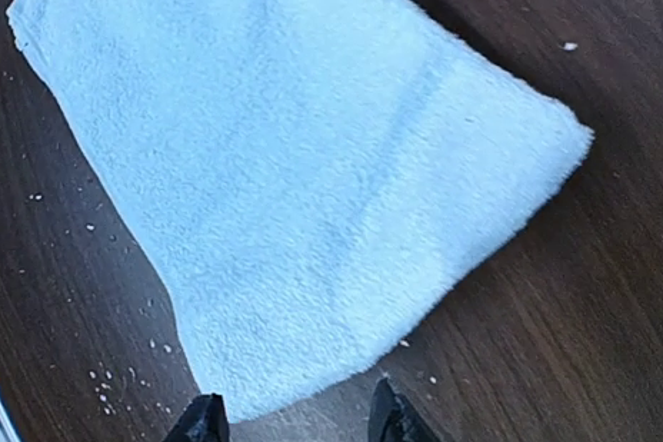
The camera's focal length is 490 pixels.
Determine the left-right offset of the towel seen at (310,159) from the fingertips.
Right: 6 mm
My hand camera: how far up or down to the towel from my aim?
Up: 5 mm
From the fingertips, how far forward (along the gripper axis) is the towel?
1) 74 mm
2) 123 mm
2
